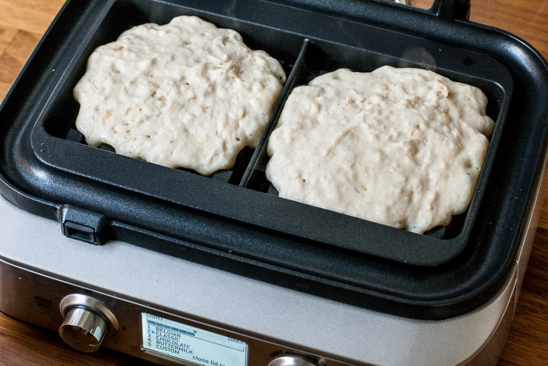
object width the browning control dial at pixel (85, 322) (cm): 3.4
approx. length of the raw waffle batter at pixel (381, 145) (cm): 13.2
the raw waffle batter at pixel (381, 145) distance to camera (cm): 56.1
